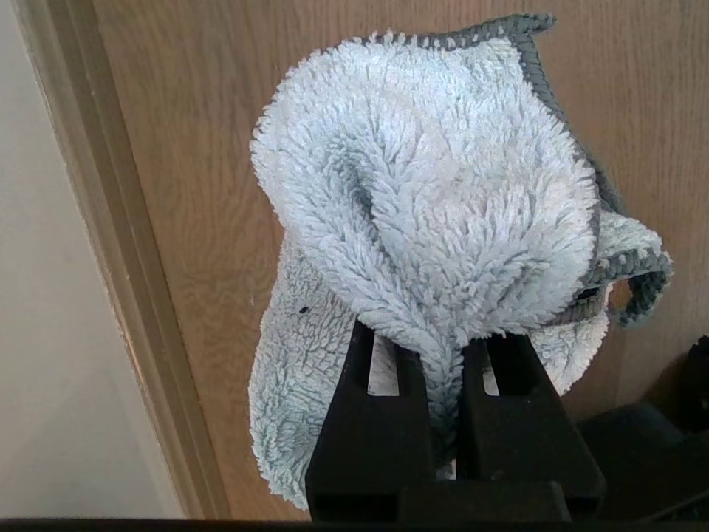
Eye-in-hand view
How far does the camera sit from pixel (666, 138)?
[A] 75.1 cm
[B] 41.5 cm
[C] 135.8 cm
B
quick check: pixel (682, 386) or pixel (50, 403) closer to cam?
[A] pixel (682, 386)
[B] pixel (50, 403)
B
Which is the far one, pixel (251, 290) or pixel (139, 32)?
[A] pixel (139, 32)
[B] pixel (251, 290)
B
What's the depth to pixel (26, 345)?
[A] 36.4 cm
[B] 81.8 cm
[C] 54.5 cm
A
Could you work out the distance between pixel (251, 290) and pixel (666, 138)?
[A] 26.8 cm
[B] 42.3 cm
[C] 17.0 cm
B
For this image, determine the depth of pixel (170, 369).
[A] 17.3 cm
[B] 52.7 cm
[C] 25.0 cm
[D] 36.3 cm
B
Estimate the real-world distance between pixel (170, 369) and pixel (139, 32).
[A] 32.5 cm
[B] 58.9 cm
A
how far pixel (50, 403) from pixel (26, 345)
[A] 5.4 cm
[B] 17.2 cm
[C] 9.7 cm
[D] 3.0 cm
A
